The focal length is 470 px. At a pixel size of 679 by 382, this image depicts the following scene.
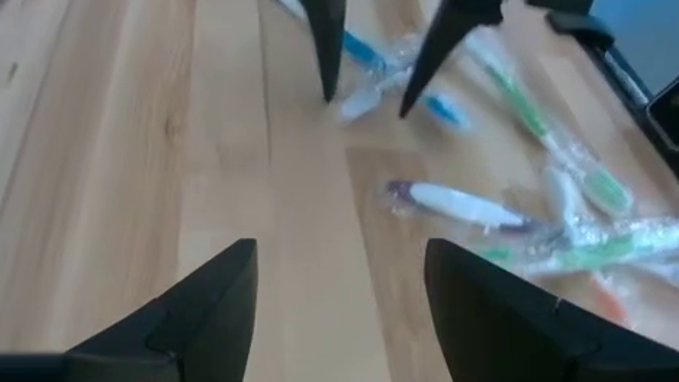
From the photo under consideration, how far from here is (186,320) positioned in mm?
64

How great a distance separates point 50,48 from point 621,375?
301 mm

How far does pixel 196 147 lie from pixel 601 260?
0.22 metres

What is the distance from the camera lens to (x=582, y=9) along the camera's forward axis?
21.9 centimetres

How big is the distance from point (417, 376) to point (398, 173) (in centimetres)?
11.0

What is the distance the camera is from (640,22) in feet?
8.15

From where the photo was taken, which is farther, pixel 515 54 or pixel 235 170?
pixel 515 54

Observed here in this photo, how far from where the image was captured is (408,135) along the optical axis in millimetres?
288

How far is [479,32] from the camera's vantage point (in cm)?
38.1

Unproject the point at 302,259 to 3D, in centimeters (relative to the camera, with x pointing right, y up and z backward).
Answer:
(-1.8, -3.2, -22.0)

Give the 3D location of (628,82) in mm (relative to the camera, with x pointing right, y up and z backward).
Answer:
(233, 88, -391)

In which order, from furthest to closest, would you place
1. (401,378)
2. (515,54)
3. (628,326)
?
(515,54) > (628,326) > (401,378)

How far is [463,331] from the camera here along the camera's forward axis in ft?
0.29

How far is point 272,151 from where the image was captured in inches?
9.98

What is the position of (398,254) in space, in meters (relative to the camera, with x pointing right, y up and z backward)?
(0.028, -0.031, -0.235)

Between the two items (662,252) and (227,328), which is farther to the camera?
(662,252)

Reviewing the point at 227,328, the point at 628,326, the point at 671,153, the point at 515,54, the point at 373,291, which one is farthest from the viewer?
the point at 515,54

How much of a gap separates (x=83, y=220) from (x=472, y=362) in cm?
18.2

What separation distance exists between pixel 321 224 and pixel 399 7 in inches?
8.76

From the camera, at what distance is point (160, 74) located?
26.6 cm

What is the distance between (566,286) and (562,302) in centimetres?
19.3

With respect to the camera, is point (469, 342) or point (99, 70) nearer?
point (469, 342)

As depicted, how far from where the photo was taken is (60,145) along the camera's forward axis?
221 mm
